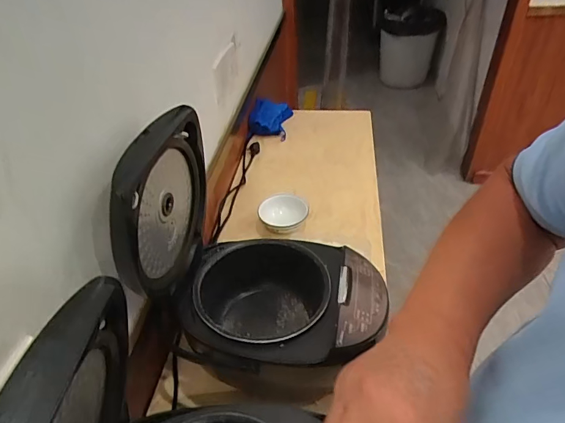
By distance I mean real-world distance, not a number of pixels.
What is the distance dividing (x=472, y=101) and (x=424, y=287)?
7.316 feet

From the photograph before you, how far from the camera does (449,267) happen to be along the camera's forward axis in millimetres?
373

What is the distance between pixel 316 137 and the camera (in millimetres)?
1314

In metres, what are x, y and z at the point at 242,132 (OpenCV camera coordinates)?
(-0.136, -0.268, 1.394)

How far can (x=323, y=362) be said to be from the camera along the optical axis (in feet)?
1.754

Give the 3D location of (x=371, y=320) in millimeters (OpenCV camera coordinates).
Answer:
(121, 149, 557)

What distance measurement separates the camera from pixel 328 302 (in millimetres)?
588

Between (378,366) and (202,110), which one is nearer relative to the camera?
(378,366)

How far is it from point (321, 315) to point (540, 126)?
7.463ft

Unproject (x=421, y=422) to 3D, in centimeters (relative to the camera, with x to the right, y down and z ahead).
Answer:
(8.6, 13.0, 25.2)

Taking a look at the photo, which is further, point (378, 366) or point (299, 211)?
point (299, 211)

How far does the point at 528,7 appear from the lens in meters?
1.861

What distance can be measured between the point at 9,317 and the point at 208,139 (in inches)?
35.70

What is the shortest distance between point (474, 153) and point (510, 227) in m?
2.252

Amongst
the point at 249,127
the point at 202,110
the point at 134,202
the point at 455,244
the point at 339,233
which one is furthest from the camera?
the point at 249,127

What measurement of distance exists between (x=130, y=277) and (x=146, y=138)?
0.173 metres

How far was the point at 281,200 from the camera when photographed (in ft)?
3.237

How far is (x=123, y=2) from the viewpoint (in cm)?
70.4

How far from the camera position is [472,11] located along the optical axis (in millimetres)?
1893

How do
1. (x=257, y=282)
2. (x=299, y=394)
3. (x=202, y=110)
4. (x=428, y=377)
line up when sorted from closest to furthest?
(x=428, y=377) < (x=299, y=394) < (x=257, y=282) < (x=202, y=110)

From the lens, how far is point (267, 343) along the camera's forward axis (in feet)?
1.810

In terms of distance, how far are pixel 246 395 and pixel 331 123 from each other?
97.9cm
